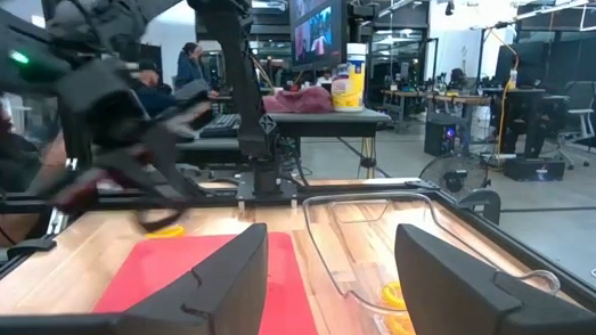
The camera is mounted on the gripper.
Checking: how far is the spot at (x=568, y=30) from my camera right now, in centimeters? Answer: Close to 446.1 centimeters.
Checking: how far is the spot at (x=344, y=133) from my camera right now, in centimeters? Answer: Close to 108.9 centimeters.
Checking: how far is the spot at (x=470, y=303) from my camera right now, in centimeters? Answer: Close to 6.8 centimeters.
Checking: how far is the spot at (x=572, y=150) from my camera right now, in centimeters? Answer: Close to 480.0 centimeters.
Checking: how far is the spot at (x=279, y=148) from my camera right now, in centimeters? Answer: Close to 76.0 centimeters.
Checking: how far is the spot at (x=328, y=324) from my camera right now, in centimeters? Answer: Close to 39.3 centimeters.
